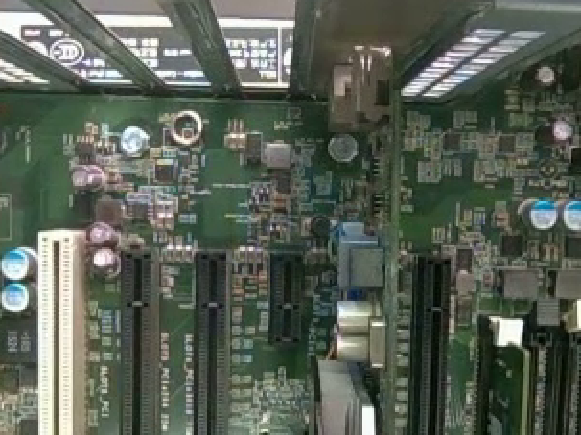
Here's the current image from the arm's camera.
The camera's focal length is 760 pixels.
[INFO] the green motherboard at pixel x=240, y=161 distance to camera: 214 millimeters.
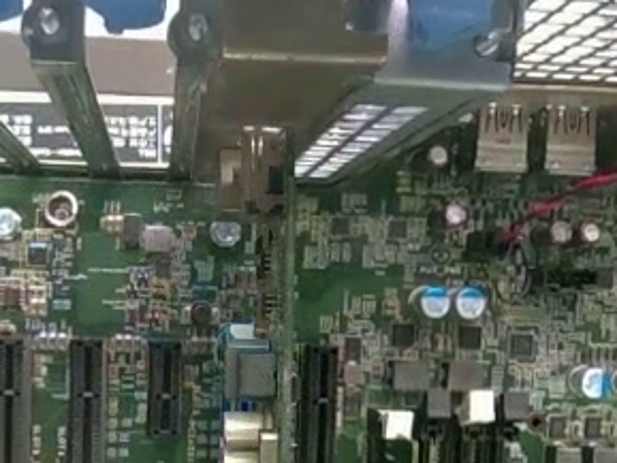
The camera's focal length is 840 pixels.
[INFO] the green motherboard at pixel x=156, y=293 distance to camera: 223 millimeters.
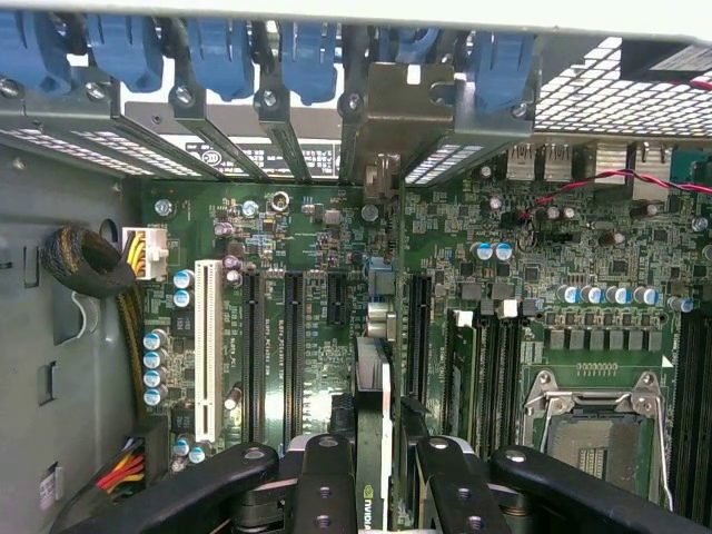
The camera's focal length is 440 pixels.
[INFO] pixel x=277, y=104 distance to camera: 104 millimeters.
